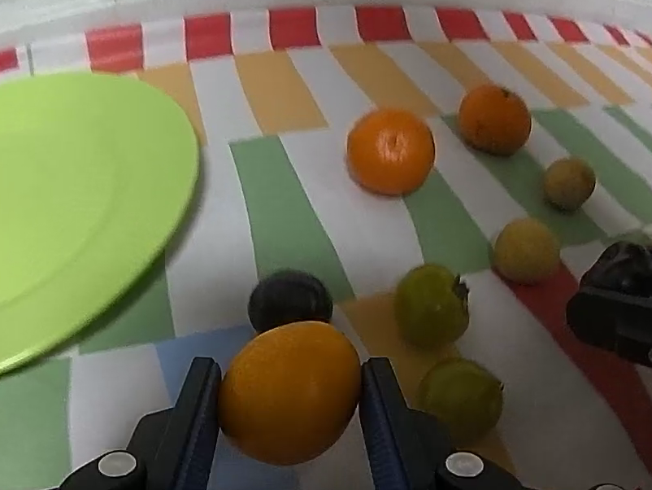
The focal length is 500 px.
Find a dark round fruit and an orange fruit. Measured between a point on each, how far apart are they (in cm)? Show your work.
Dark round fruit: at (288, 295), depth ≈ 16.2 cm
Orange fruit: at (288, 395), depth ≈ 10.4 cm
Difference across the image ≈ 1.5 cm
Depth difference = 16.2 - 10.4 = 5.8 cm
Total distance = sqrt(difference across the image^2 + depth difference^2) = sqrt(1.5^2 + 5.8^2) = 6.0 cm
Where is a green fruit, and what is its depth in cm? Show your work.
Position in the image: (432, 317)
Edge pixels: (428, 264), (433, 348)
Size in the image = sqrt((433 - 428)^2 + (348 - 264)^2) = 84 px
True size ≈ 2.9 cm
Distance from the camera = focal length * true size / size in the image = 500 * 2.9 / 84 = 17.3 cm
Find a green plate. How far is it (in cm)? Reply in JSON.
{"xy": [26, 203], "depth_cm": 22.0}
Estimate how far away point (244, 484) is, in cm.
13.8
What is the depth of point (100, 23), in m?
0.319
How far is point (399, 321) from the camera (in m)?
0.167
